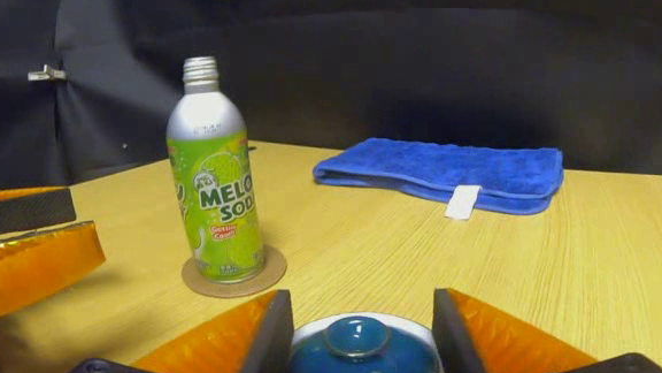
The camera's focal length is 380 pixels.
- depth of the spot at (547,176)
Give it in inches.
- Approximately 17.0 inches.
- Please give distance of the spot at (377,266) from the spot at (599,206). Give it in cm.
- Approximately 29.9 centimetres.
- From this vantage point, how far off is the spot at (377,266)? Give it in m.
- Approximately 0.333 metres.
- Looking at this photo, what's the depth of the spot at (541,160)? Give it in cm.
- Approximately 49.1 centimetres.
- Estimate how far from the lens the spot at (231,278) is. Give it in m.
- Approximately 0.295 metres.
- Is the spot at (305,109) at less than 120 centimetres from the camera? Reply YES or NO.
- YES.
